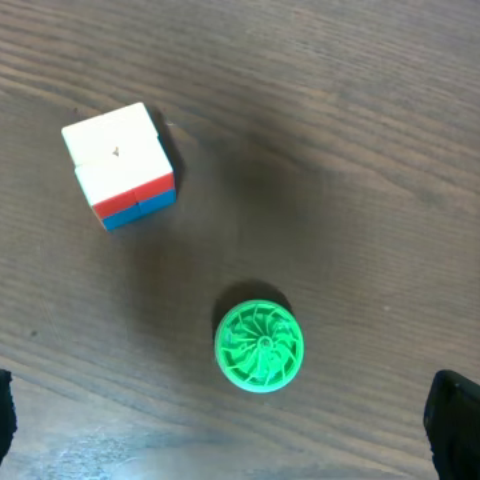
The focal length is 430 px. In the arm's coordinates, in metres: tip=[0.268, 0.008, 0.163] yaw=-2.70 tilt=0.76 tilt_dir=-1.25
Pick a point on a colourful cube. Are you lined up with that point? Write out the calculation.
Colourful cube: pixel (123, 168)
Spot straight below the gripper: (179, 380)
Offset right in the picture ≈ -0.036 m
Offset up in the picture ≈ 0.111 m
Picture right, in the arm's axes = (cos(yaw), sin(yaw)) = (cos(-2.70), sin(-2.70)) = (-0.904, -0.427)
Picture up, in the arm's axes = (-sin(yaw), cos(yaw)) = (0.427, -0.904)
Move = offset right × picture right + offset up × picture up = -0.036 × (-0.904, -0.427) + 0.111 × (0.427, -0.904) = (0.080, -0.085) m
Goal = tip + move = (0.268, 0.008) + (0.080, -0.085) = (0.348, -0.077) m
Length of the move = √(0.080² + (-0.085)²) = 0.117 m
Lined up (within 0.02 m)? 0.117 ≥ 0.02, so no
